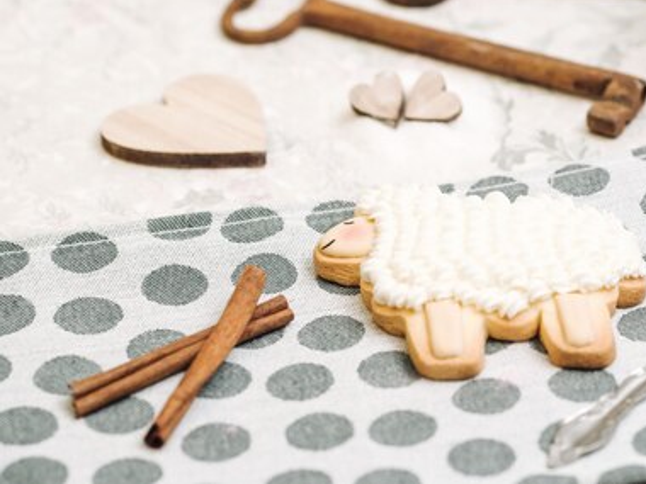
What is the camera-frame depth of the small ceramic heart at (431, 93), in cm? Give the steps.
Edges: (403, 104), (461, 104)
Physical size across the view ~ 2.4 cm
Apparent size = 461 - 403 = 58 px
Focal length ~ 2330 px
Depth = focal length * physical size / apparent size = 2330 * 2.4 / 58 = 96.4 cm
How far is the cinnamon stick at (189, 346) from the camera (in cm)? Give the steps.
Edges: (71, 402), (289, 305)
Physical size across the view ~ 8.2 cm
Apparent size = sqrt((289 - 71)**2 + (402 - 305)**2) = 239 px
Depth = focal length * physical size / apparent size = 2330 * 8.2 / 239 = 79.9 cm
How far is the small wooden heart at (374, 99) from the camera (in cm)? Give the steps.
Edges: (349, 99), (405, 99)
Physical size across the view ~ 2.3 cm
Apparent size = 405 - 349 = 56 px
Depth = focal length * physical size / apparent size = 2330 * 2.3 / 56 = 95.7 cm
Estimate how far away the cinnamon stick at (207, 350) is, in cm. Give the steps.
Edges: (263, 269), (156, 449)
Physical size across the view ~ 7.3 cm
Apparent size = sqrt((263 - 156)**2 + (449 - 269)**2) = 209 px
Depth = focal length * physical size / apparent size = 2330 * 7.3 / 209 = 81.4 cm
